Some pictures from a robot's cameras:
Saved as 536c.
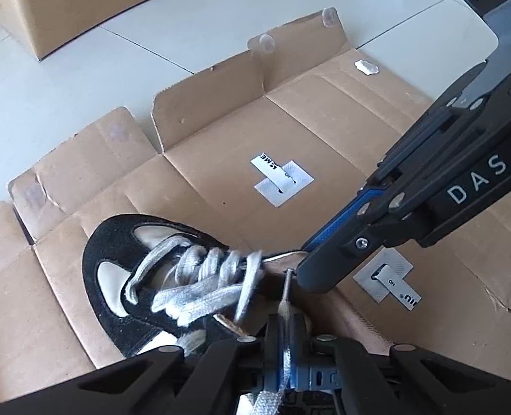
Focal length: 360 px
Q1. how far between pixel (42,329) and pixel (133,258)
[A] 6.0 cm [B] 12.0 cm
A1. B

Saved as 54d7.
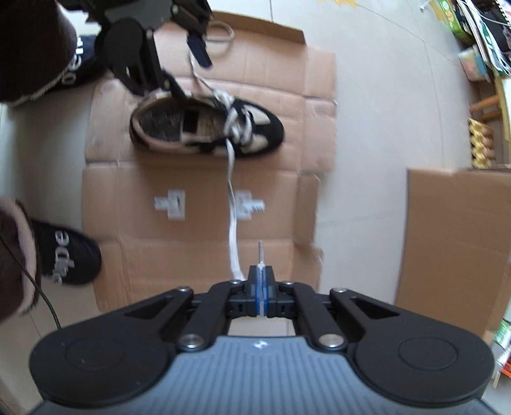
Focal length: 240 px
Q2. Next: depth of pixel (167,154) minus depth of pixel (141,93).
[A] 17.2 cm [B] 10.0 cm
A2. A

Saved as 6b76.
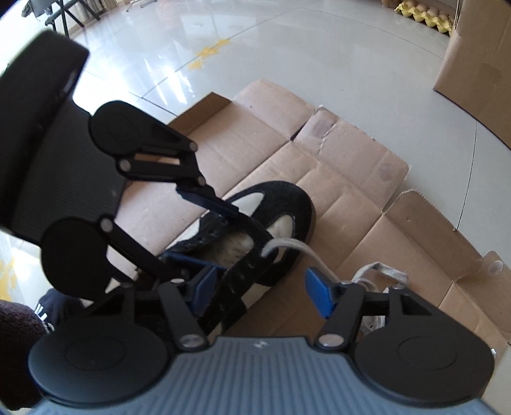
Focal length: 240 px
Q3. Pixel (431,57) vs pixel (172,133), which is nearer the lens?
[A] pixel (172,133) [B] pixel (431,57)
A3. A

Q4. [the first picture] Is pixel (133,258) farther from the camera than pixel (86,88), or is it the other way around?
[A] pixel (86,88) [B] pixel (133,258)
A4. A

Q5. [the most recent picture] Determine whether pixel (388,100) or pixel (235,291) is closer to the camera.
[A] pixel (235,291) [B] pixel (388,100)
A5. A

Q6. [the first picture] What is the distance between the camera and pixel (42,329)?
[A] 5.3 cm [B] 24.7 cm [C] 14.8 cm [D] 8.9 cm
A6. B

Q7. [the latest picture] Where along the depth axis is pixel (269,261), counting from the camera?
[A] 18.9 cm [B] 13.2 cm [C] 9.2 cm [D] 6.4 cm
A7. A

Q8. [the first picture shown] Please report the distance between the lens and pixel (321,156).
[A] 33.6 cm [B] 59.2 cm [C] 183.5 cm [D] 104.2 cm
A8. A

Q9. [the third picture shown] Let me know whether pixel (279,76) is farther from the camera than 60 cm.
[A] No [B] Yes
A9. A

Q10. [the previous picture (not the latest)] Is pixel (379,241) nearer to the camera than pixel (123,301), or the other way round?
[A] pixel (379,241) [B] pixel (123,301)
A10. B

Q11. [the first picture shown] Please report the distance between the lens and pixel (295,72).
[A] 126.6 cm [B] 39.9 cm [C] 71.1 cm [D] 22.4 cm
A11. B

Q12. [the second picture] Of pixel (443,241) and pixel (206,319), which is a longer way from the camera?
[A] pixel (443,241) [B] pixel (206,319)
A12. A

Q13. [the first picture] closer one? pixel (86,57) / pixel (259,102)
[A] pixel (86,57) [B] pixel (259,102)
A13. B

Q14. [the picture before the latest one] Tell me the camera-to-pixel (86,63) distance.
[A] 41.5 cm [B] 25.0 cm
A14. B

